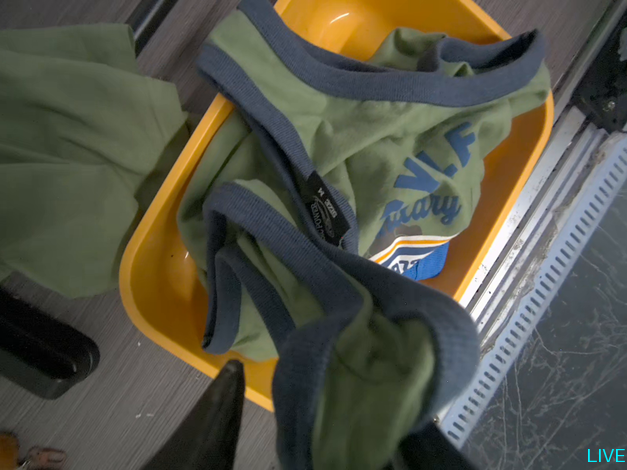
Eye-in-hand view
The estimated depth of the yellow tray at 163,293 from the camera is 0.22 metres.
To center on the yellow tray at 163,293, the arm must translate left.
